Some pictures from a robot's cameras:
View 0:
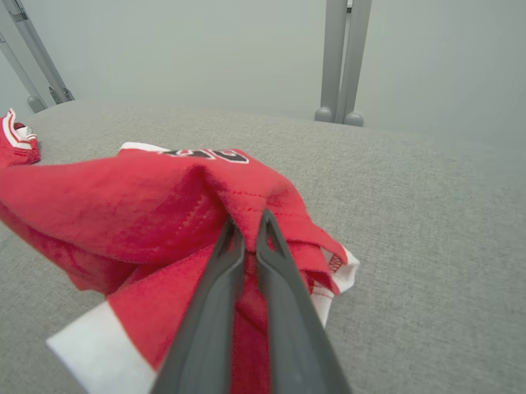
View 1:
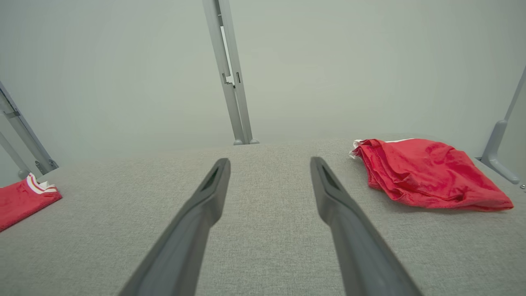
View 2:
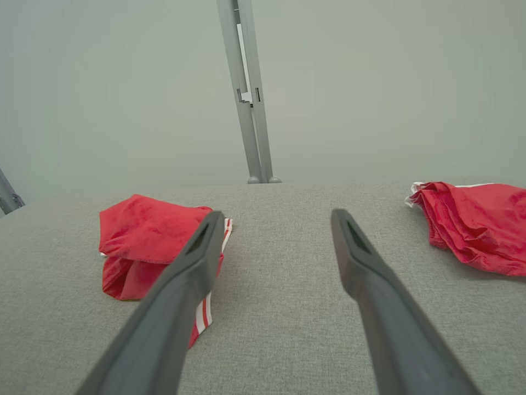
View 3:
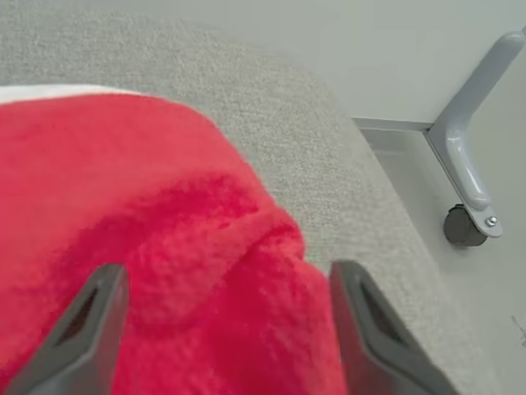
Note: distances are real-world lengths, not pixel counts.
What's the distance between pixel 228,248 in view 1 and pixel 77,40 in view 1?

~0.943 m

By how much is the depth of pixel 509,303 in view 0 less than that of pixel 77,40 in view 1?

0.543 m

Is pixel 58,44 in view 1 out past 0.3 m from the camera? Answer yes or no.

yes

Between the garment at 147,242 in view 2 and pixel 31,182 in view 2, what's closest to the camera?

the garment at 147,242 in view 2

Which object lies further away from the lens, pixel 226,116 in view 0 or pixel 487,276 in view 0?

pixel 226,116 in view 0

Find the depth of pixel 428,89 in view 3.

~0.784 m

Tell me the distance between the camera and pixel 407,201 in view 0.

~0.230 m

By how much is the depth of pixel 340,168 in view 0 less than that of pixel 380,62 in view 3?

0.459 m

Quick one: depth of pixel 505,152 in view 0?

~0.281 m

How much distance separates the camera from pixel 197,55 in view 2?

~0.708 m

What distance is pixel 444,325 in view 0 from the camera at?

~0.157 m

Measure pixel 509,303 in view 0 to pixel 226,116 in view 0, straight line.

~0.339 m

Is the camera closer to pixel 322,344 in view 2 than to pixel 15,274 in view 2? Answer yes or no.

yes

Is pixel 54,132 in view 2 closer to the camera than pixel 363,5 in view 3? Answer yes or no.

no

